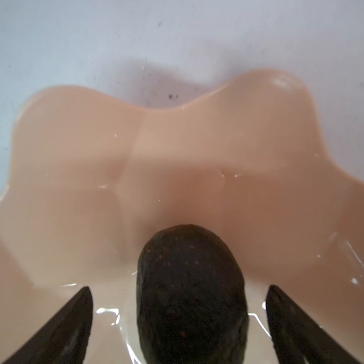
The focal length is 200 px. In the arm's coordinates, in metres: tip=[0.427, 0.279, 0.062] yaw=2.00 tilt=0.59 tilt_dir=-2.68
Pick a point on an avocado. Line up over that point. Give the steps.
Avocado: pixel (191, 277)
Where the gripper would land: (175, 297)
Offset right in the image ≈ 0.007 m
Offset up in the image ≈ 0.011 m
Image right, in the arm's axes = (cos(yaw), sin(yaw)) = (cos(2.00), sin(2.00)) = (-0.416, 0.909)
Image up, in the arm's axes = (-sin(yaw), cos(yaw)) = (-0.909, -0.416)
Move = offset right × image right + offset up × image up = 0.007 × (-0.416, 0.909) + 0.011 × (-0.909, -0.416) = (-0.013, 0.002) m
Target = tip + move = (0.427, 0.279) + (-0.013, 0.002) = (0.414, 0.281) m
Length of the move = √((-0.013)² + 0.002²) = 0.013 m
Lined up before the move (within 0.02 m)? 0.013 < 0.02, so yes
